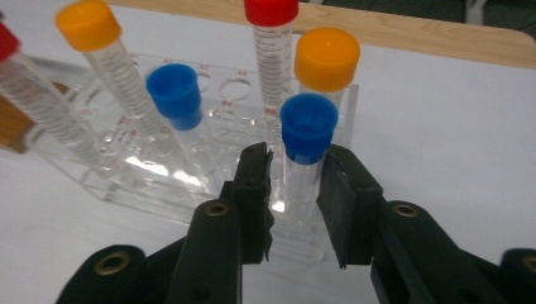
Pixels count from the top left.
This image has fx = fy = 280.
open gripper how much for the blue cap located at 172,81?
-> 14 millimetres
Longest visible extent of the blue cap located at 172,81?
-> 22 millimetres
